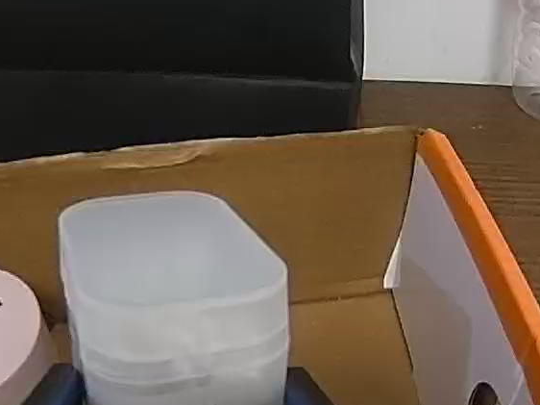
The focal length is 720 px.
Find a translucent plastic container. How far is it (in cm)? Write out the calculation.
Pixel: (171, 285)
Opposite edges: (87, 395), (283, 376)
Apparent size = √((283 − 87)² + (395 − 376)²) = 197 px
Real size ≈ 3.5 cm
Distance = focal length × real size ÷ apparent size = 720 × 3.5 ÷ 197 = 12.8 cm
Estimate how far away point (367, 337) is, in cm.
23.9
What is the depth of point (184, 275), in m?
0.124
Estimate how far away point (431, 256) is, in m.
0.208
